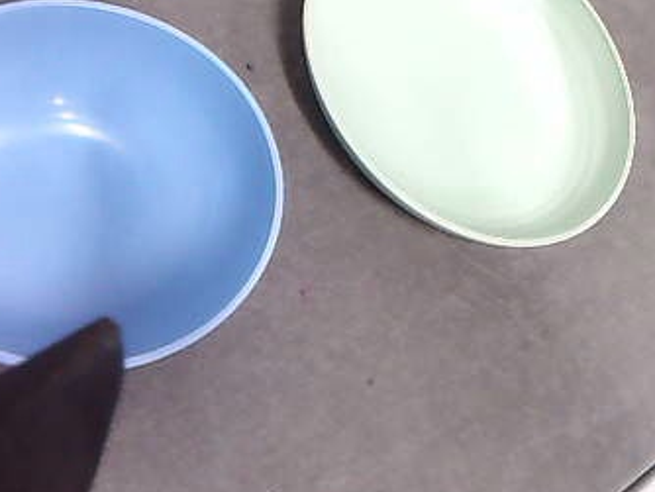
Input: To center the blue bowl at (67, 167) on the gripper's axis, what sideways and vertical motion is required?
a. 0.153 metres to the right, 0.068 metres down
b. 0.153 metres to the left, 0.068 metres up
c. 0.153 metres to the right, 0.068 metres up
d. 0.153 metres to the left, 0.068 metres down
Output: d. 0.153 metres to the left, 0.068 metres down
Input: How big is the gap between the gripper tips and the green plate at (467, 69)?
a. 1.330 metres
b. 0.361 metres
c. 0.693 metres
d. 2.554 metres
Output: b. 0.361 metres
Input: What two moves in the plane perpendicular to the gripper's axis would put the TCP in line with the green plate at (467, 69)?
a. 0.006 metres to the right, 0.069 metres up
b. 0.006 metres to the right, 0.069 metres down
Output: b. 0.006 metres to the right, 0.069 metres down
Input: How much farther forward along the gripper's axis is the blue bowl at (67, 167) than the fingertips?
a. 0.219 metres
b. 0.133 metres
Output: a. 0.219 metres
